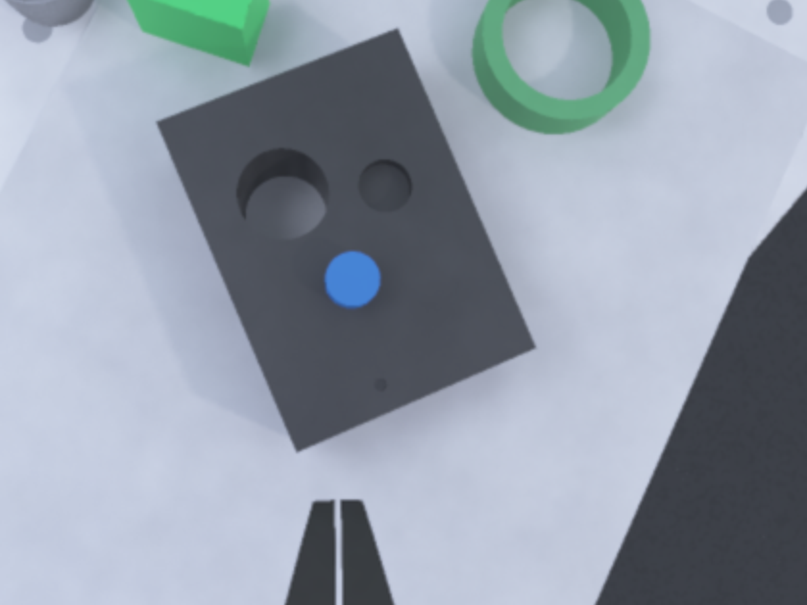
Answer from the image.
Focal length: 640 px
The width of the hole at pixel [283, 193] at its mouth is 0.05 meters.
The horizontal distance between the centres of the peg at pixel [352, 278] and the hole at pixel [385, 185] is 0.05 meters.
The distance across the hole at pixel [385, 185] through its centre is 0.03 meters.
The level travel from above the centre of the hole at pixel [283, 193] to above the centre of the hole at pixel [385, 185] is 0.05 meters.
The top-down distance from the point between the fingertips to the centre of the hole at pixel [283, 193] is 0.12 meters.
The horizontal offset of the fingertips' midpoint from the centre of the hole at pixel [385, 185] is 0.13 meters.
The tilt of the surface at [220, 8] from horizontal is 1°.
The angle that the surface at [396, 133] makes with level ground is 0°.
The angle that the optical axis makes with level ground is 80°.
